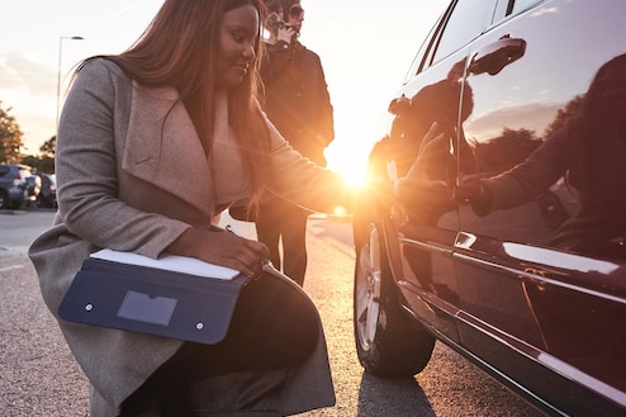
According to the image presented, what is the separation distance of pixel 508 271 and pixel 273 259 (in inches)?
98.6

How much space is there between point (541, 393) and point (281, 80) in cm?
265

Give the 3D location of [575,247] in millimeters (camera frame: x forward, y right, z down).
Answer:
(1429, 504, 75)

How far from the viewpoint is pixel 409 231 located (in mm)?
2721

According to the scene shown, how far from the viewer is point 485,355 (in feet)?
6.48

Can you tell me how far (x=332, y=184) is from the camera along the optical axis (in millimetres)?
2617

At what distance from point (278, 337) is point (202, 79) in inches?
32.4

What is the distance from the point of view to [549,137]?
5.06 ft

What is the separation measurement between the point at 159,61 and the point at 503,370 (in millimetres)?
1332

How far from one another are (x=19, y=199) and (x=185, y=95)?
25.1 metres

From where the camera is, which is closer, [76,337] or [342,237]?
[76,337]

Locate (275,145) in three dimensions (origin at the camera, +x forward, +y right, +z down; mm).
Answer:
(2619, -129, -220)

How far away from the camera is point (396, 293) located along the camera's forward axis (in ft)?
9.97

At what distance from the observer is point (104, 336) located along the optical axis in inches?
86.0

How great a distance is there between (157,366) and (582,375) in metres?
1.16

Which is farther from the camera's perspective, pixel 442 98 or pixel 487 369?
pixel 442 98

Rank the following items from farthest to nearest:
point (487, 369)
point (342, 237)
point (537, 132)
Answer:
point (342, 237) > point (487, 369) > point (537, 132)

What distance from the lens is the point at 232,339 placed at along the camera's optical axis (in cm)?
235

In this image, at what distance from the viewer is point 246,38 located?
2.31 m

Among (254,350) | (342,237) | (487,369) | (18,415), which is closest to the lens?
(487,369)

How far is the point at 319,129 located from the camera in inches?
161

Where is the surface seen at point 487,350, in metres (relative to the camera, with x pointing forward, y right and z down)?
(1.95, 0.45, 0.37)

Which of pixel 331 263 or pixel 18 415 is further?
pixel 331 263
